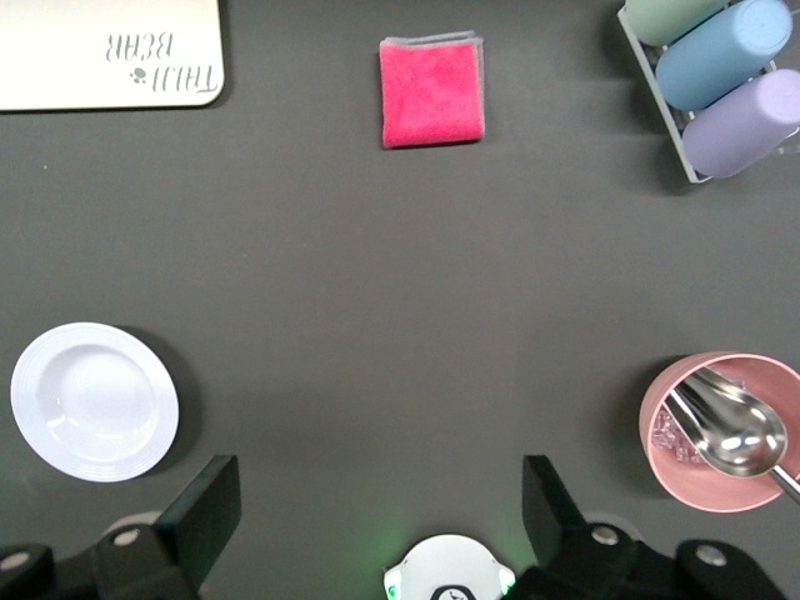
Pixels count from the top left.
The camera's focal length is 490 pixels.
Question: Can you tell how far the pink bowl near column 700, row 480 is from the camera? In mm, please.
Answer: 604 millimetres.

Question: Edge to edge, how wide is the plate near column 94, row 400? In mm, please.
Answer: 221 millimetres.

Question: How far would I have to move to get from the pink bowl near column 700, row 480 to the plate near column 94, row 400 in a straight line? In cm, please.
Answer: 80.3 centimetres.

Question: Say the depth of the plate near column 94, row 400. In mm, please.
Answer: 654 millimetres.

